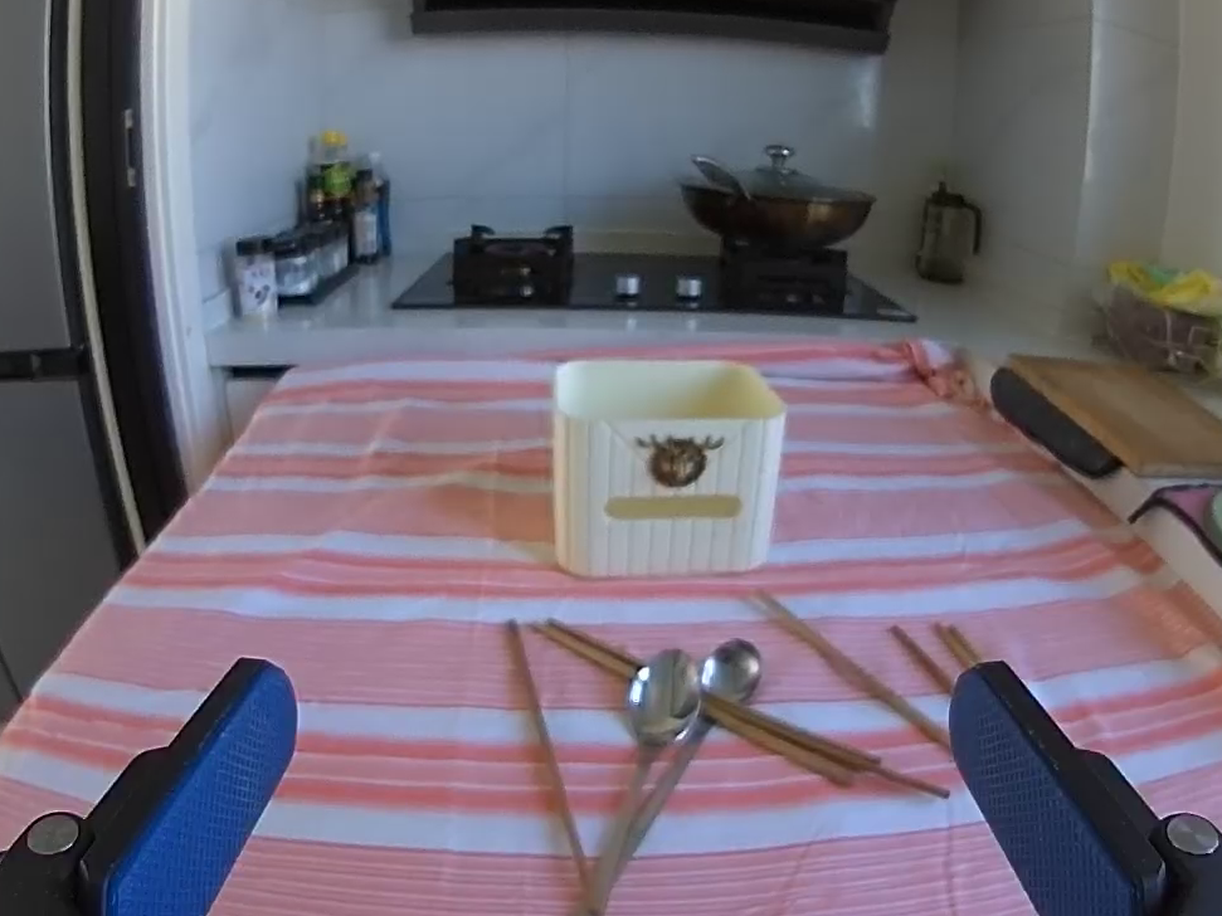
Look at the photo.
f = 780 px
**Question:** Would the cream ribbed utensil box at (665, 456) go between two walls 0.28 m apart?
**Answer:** Yes

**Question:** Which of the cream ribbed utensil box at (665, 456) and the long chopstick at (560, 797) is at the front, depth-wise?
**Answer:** long chopstick

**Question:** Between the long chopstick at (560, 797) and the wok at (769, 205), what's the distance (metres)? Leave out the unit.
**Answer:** 0.912

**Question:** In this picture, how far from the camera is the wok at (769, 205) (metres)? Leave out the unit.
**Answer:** 1.072

